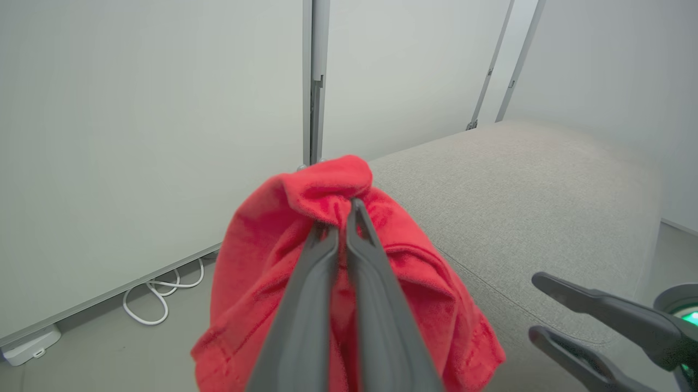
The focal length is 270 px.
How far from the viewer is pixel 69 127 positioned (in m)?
0.43

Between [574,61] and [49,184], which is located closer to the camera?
[49,184]

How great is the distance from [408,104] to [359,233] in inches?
40.69

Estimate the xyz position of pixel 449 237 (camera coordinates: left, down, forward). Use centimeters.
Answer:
(-16.5, 8.2, 43.3)

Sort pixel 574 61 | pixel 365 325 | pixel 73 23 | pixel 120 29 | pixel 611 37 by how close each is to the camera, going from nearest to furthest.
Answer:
pixel 365 325, pixel 73 23, pixel 120 29, pixel 611 37, pixel 574 61

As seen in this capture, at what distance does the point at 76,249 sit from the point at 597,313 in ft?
2.57

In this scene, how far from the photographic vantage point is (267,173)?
2.448ft

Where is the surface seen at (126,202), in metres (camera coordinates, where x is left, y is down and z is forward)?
(0.463, 0.032, 0.541)

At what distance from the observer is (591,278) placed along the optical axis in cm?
36.3

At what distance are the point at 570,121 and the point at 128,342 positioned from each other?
66.72 inches

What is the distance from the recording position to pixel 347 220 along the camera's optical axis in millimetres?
91

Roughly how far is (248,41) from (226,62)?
0.07 metres

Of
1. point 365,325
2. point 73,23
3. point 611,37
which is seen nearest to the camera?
point 365,325

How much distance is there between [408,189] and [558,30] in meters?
1.14

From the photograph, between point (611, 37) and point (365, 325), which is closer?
point (365, 325)

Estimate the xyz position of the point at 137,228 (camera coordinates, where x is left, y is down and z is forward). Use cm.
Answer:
(46.9, 9.2, 58.0)

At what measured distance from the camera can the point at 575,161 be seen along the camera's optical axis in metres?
0.70

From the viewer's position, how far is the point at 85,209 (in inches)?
19.53

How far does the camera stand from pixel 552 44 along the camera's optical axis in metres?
1.10

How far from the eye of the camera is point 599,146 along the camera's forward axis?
2.918 feet

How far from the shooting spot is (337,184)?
0.329 ft

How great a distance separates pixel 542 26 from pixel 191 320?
1.65 m

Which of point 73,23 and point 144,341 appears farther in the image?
point 144,341
